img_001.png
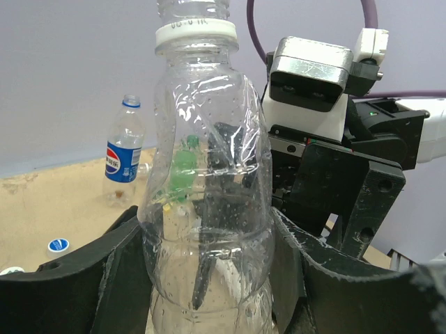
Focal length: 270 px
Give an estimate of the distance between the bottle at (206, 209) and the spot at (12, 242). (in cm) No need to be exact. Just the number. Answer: 48
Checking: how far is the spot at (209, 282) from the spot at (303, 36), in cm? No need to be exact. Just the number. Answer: 79
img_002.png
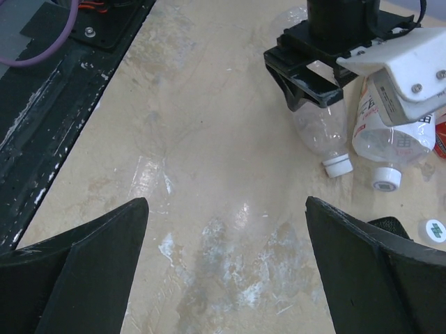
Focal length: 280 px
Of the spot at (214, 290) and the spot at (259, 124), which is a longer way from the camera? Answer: spot at (259, 124)
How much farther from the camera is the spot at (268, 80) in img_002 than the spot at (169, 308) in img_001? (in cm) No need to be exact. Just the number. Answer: 31
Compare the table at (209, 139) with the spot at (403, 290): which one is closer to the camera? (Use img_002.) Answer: spot at (403, 290)
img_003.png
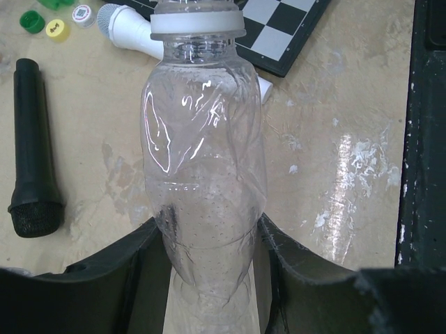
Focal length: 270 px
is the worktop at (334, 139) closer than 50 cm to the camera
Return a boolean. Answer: true
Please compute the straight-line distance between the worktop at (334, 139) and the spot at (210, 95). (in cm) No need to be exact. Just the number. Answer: 24
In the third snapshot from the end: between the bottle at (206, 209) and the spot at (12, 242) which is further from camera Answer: spot at (12, 242)
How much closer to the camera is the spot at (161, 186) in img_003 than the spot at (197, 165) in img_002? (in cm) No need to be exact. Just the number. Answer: 24
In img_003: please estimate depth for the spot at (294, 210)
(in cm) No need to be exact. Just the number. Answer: 28
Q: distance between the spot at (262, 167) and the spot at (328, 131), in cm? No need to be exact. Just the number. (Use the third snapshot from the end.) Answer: 11
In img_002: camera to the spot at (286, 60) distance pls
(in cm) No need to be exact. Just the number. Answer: 26
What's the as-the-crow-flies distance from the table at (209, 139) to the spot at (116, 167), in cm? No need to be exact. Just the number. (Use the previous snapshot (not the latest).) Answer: 12
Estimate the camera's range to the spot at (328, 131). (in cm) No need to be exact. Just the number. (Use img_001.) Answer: 18
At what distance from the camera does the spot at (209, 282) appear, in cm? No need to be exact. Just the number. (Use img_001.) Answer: 9
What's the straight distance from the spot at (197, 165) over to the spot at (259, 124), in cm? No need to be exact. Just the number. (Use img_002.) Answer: 10
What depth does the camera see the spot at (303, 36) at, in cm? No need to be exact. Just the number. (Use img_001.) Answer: 74
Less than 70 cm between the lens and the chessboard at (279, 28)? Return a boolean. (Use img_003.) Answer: true
